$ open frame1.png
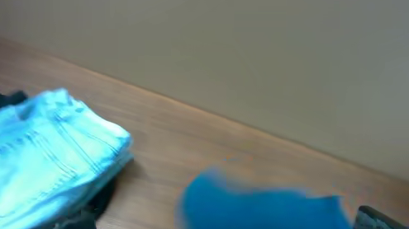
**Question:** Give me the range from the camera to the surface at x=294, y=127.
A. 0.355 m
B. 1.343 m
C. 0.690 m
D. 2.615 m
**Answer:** C

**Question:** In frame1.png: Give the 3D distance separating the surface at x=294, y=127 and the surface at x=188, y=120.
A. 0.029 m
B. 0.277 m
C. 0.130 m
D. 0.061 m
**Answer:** B

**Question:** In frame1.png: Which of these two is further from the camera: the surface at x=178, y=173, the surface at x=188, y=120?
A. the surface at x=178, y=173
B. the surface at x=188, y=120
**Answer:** B

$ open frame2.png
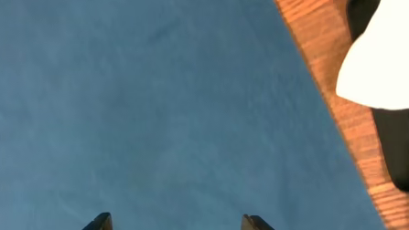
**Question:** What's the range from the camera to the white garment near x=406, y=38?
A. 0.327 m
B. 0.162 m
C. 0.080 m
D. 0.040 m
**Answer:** B

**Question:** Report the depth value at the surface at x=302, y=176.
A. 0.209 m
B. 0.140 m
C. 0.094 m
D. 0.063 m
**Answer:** A

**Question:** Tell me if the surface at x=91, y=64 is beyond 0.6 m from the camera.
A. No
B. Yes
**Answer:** A

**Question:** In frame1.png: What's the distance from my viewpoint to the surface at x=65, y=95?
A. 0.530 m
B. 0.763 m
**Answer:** A

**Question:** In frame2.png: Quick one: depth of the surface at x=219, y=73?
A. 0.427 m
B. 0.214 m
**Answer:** B

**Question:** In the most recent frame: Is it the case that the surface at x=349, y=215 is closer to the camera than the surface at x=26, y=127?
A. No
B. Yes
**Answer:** B

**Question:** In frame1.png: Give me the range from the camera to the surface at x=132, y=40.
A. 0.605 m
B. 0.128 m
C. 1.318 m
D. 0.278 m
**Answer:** A

